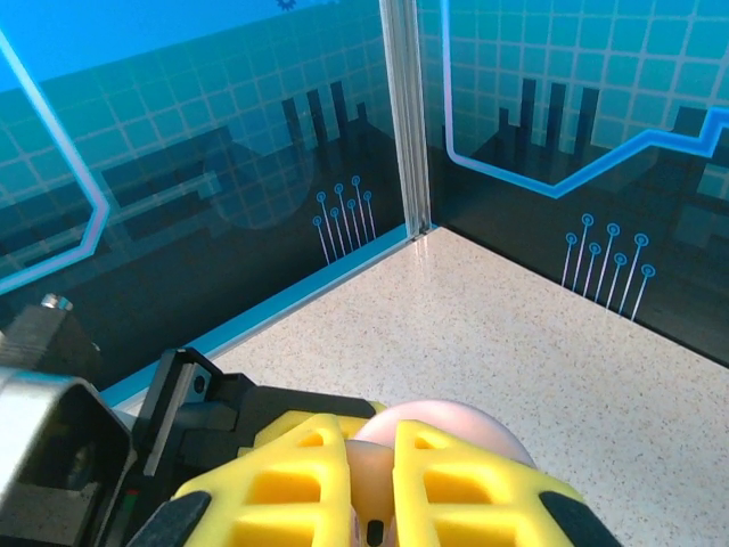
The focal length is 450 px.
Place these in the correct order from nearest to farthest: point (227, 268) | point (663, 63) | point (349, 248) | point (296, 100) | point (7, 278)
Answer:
point (663, 63) → point (7, 278) → point (296, 100) → point (227, 268) → point (349, 248)

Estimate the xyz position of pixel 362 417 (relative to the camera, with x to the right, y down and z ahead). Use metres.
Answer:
(-0.001, 0.041, 0.130)

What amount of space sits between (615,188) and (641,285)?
0.136 meters

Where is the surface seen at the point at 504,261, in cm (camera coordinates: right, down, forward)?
(23.6, -2.8, 76.1)

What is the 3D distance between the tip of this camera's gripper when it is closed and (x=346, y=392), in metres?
0.518

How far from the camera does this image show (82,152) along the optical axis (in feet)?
1.754

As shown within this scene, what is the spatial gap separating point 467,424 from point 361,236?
76.8cm

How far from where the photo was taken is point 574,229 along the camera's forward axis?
63.4cm

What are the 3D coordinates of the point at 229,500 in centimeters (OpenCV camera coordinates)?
(-1.9, 3.1, 6.2)

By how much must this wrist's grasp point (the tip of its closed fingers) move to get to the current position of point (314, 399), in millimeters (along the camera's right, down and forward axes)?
(-16, 1, 38)

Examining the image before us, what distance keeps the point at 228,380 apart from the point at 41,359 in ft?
0.248

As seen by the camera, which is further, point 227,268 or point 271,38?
point 227,268

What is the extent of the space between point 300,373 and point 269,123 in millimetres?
368

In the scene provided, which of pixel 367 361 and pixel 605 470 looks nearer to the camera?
pixel 605 470

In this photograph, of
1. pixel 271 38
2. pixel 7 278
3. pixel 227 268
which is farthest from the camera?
pixel 227 268

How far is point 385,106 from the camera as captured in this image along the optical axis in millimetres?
765

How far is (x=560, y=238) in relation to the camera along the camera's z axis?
0.660 metres

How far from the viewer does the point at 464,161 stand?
0.751 metres

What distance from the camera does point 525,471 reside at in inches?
2.69

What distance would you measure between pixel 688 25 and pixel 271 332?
63.4 centimetres

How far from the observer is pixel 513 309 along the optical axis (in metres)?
0.671

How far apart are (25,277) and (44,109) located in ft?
0.682

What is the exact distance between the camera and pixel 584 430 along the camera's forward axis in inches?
19.88

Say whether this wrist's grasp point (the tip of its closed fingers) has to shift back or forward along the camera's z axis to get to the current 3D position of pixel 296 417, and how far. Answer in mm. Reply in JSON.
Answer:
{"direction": "forward", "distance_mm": 35}

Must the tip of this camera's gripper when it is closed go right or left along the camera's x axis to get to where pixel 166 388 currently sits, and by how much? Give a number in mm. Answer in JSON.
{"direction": "left", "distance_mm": 65}

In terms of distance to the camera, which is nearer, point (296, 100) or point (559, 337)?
point (559, 337)

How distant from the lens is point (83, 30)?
1.597 ft
